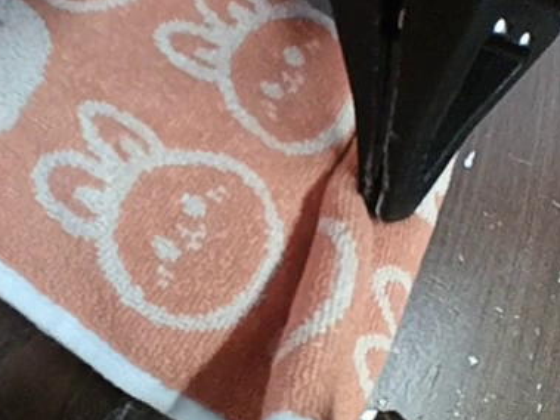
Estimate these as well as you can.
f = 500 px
How much distance separates the camera from the surface at (x=234, y=317), in centimetres? No need to be exact.
About 12 centimetres
How much distance separates the camera from the surface at (x=504, y=286), in centimetres? No need to be exact.
About 17 centimetres
How much distance separates the camera from the surface at (x=522, y=311), in centimetres? No need to be exact.
About 17 centimetres
How much distance separates the camera from the surface at (x=169, y=163), in centimetres? No need to be exact.
About 13 centimetres
